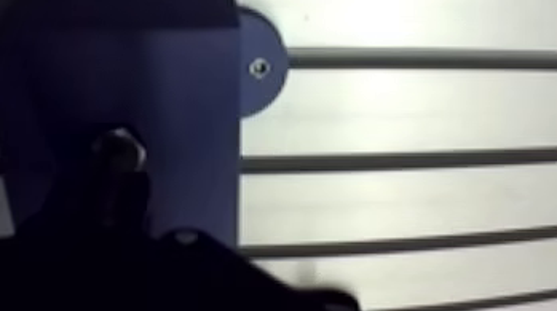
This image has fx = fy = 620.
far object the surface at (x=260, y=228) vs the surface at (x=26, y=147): surface at (x=260, y=228)
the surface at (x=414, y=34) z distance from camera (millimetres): 242
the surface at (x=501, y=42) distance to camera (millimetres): 248
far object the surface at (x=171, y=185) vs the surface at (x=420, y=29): surface at (x=420, y=29)
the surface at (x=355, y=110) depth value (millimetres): 258
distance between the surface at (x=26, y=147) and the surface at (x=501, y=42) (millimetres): 193
